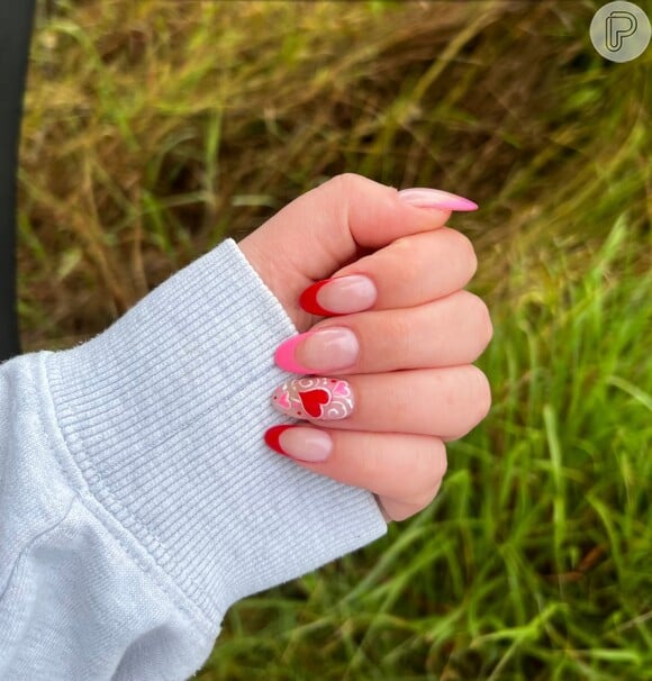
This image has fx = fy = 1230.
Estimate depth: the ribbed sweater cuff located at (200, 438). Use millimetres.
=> Approximately 306 millimetres.
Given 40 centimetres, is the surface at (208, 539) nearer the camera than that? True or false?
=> True.
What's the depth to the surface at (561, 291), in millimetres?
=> That's 407 millimetres.
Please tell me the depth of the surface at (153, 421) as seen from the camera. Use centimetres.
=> Approximately 30.6 centimetres.
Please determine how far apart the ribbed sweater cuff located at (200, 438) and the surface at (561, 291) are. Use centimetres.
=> Somewhere around 15.4 centimetres.
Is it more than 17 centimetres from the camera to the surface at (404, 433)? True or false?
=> True.
